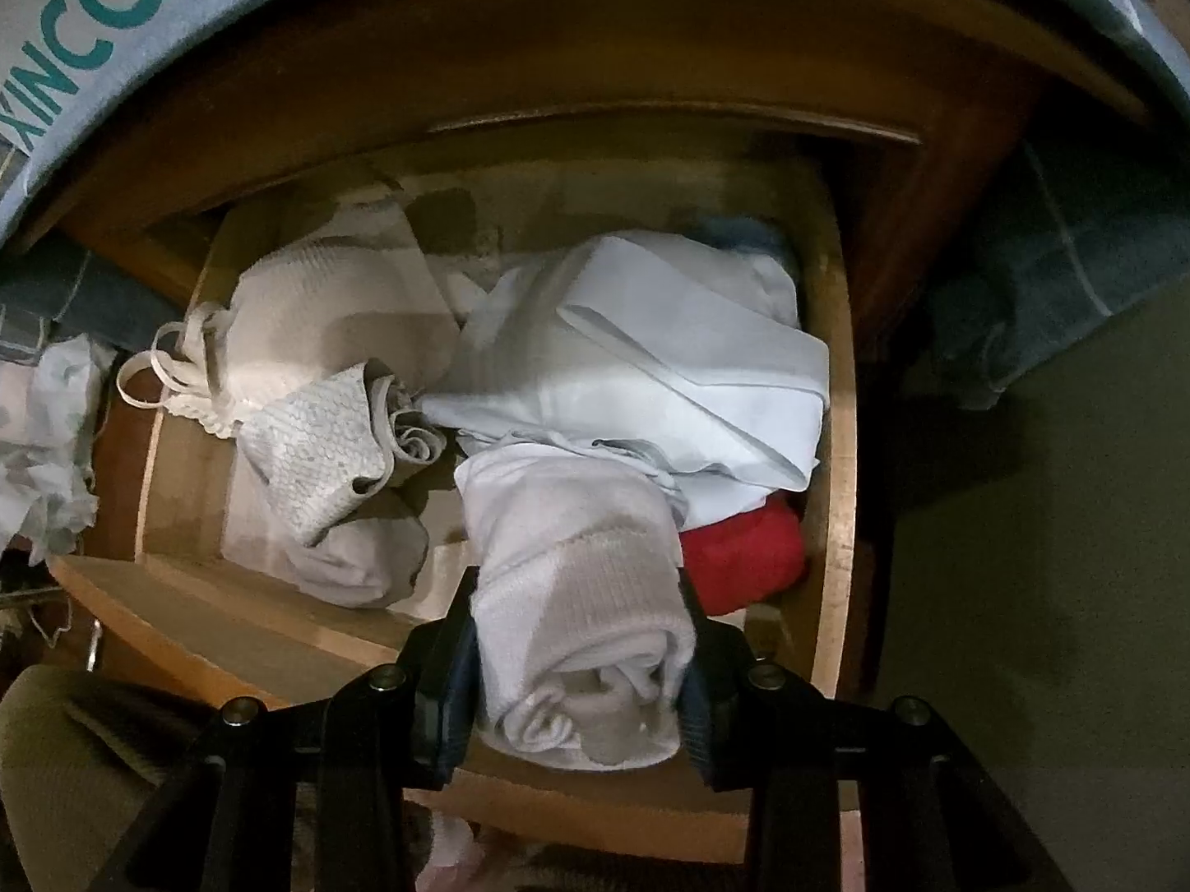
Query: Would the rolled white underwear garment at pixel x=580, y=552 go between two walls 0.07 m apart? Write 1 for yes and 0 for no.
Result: 1
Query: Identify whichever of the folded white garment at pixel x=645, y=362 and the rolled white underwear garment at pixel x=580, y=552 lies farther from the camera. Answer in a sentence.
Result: The folded white garment lies farther out.
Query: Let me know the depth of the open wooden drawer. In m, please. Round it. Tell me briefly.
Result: About 0.16 m.
